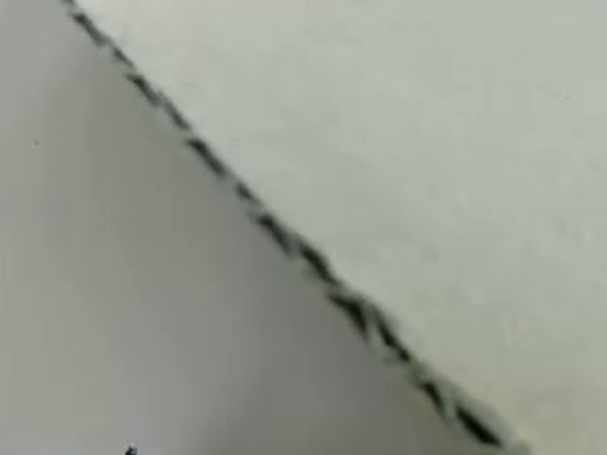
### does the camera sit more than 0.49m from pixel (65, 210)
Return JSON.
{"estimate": false}

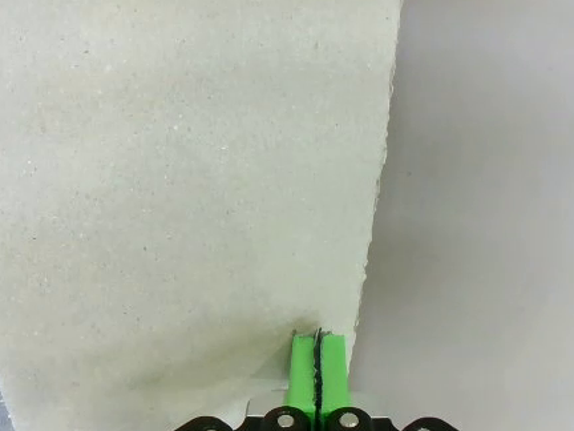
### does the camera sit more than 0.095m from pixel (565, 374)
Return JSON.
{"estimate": true}

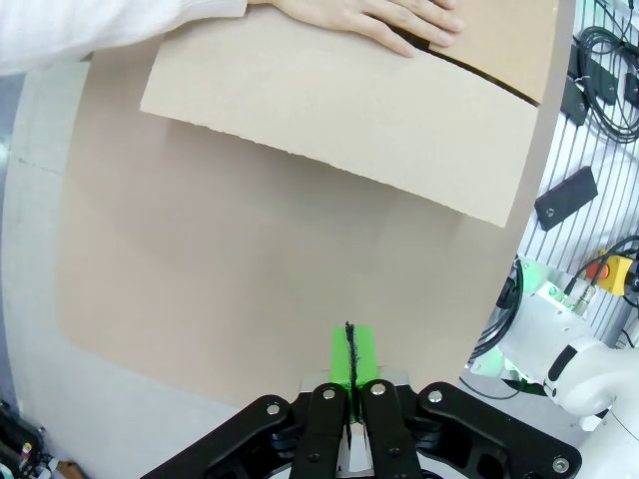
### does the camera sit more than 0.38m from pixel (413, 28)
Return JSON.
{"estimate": false}

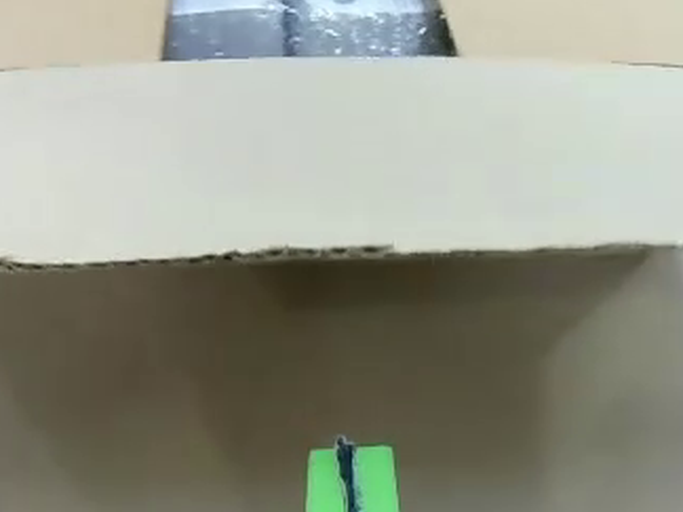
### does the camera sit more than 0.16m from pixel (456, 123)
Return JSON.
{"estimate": true}

